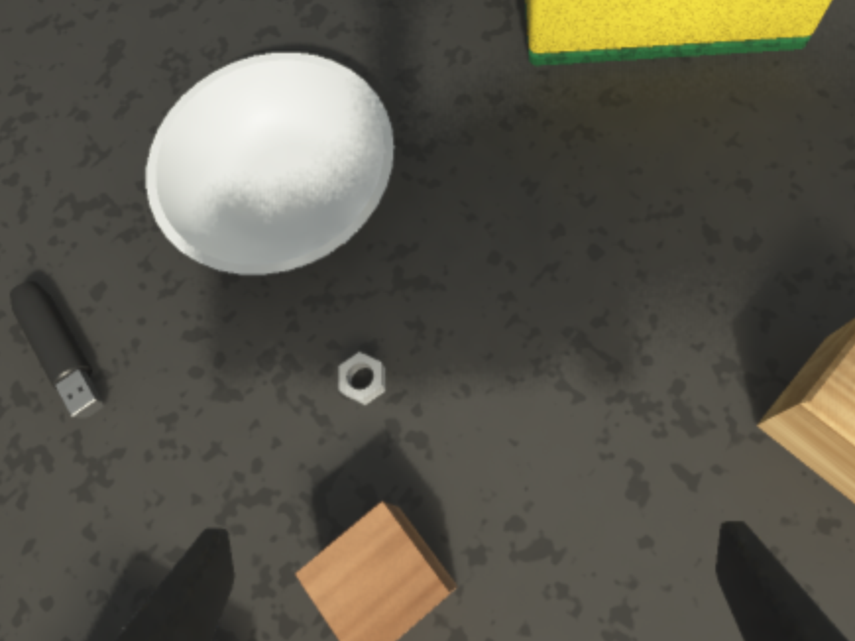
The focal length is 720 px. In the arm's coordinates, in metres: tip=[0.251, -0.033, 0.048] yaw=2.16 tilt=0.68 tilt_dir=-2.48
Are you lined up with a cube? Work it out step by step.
Cube: at (376, 582)
Where the gripper would land, going straight down: (491, 549)
Error right in the picture ~ -0.027 m
Error up in the picture ~ -0.007 m
Picture right, in the arm's axes = (cos(yaw), sin(yaw)) = (cos(2.16), sin(2.16)) = (-0.556, 0.831)
Picture up, in the arm's axes = (-sin(yaw), cos(yaw)) = (-0.831, -0.556)
Move = error right * picture right + error up * picture up = -0.027 * (-0.556, 0.831) + (-0.007) * (-0.831, -0.556) = (0.021, -0.019) m
Goal = tip + move = (0.251, -0.033) + (0.021, -0.019) = (0.272, -0.052) m
Distance to move = sqrt(0.021**2 + (-0.019)**2) = 0.028 m
Lined up (within 0.02 m)? 0.028 >= 0.02, so no
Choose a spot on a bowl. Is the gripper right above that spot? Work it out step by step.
Bowl: at (270, 164)
Where the gripper would land, going straight down: (491, 549)
Error right in the picture ~ -0.071 m
Error up in the picture ~ 0.124 m
Picture right, in the arm's axes = (cos(yaw), sin(yaw)) = (cos(2.16), sin(2.16)) = (-0.556, 0.831)
Picture up, in the arm's axes = (-sin(yaw), cos(yaw)) = (-0.831, -0.556)
Move = error right * picture right + error up * picture up = -0.071 * (-0.556, 0.831) + 0.124 * (-0.831, -0.556) = (-0.064, -0.128) m
Goal = tip + move = (0.251, -0.033) + (-0.064, -0.128) = (0.187, -0.161) m
Distance to move = sqrt((-0.064)**2 + (-0.128)**2) = 0.143 m
Lined up (within 0.02 m)? 0.143 >= 0.02, so no
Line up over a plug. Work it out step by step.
Plug: at (56, 349)
Where the gripper would land, going straight down: (491, 549)
Error right in the picture ~ -0.131 m
Error up in the picture ~ 0.060 m
Picture right, in the arm's axes = (cos(yaw), sin(yaw)) = (cos(2.16), sin(2.16)) = (-0.556, 0.831)
Picture up, in the arm's axes = (-sin(yaw), cos(yaw)) = (-0.831, -0.556)
Move = error right * picture right + error up * picture up = -0.131 * (-0.556, 0.831) + 0.060 * (-0.831, -0.556) = (0.023, -0.142) m
Goal = tip + move = (0.251, -0.033) + (0.023, -0.142) = (0.274, -0.175) m
Distance to move = sqrt(0.023**2 + (-0.142)**2) = 0.144 m
Lined up before the move (within 0.02 m)? 0.144 >= 0.02, so no
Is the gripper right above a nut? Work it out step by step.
Nut: at (352, 368)
Where the gripper would land, going straight down: (491, 549)
Error right in the picture ~ -0.040 m
Error up in the picture ~ 0.052 m
Picture right, in the arm's axes = (cos(yaw), sin(yaw)) = (cos(2.16), sin(2.16)) = (-0.556, 0.831)
Picture up, in the arm's axes = (-sin(yaw), cos(yaw)) = (-0.831, -0.556)
Move = error right * picture right + error up * picture up = -0.040 * (-0.556, 0.831) + 0.052 * (-0.831, -0.556) = (-0.021, -0.062) m
Goal = tip + move = (0.251, -0.033) + (-0.021, -0.062) = (0.230, -0.095) m
Distance to move = sqrt((-0.021)**2 + (-0.062)**2) = 0.065 m
Lined up (within 0.02 m)? 0.065 >= 0.02, so no
